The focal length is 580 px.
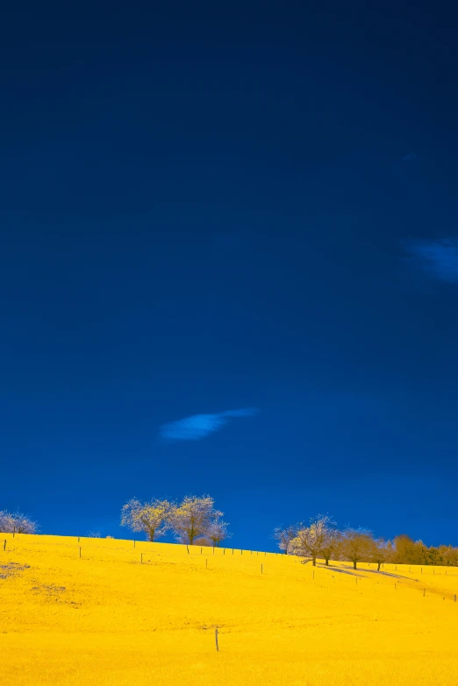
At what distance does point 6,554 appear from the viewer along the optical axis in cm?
6725

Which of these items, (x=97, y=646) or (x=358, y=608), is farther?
(x=358, y=608)

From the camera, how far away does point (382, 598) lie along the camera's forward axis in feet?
237

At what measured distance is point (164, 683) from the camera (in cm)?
3209

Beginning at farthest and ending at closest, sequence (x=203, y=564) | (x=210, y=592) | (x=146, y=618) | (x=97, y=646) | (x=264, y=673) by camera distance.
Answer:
(x=203, y=564)
(x=210, y=592)
(x=146, y=618)
(x=97, y=646)
(x=264, y=673)

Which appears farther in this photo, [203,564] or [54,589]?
[203,564]

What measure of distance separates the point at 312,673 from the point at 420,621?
99.9 ft

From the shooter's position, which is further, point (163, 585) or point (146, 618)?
point (163, 585)

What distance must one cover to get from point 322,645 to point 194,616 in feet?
46.6

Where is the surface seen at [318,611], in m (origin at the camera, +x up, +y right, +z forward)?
(-28.30, 9.48, 60.66)

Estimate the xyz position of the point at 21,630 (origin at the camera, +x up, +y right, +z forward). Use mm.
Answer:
(-22533, -16247, 45062)

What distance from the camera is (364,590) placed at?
76.2 meters

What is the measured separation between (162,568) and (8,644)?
35.3 metres

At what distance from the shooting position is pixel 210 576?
71875mm

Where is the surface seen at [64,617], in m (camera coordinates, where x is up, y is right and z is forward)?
(-23.80, -14.26, 49.88)

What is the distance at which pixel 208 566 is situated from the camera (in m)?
78.1

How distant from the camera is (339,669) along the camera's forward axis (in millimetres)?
35281

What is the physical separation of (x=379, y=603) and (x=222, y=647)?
33.2m

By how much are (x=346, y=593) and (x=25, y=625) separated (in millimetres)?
41642

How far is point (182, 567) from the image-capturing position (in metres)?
75.7

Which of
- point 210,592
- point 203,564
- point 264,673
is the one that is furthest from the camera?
point 203,564

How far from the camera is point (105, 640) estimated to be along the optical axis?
144 ft

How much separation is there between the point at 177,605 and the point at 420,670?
1119 inches
